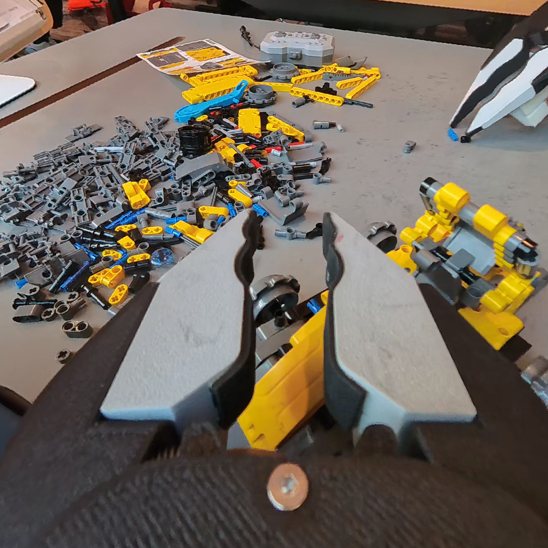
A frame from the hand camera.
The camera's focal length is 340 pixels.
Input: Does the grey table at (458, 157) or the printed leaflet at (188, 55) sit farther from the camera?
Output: the printed leaflet
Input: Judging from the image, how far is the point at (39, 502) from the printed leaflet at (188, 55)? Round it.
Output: 24 inches
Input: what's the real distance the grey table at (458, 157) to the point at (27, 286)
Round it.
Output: 15 inches
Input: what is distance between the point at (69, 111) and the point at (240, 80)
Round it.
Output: 8 inches
